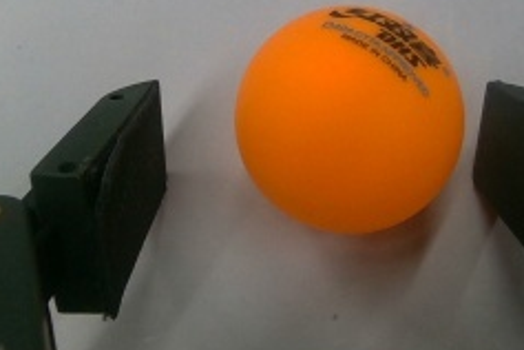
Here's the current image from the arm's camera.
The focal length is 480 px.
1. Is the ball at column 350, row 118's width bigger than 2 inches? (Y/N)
N.
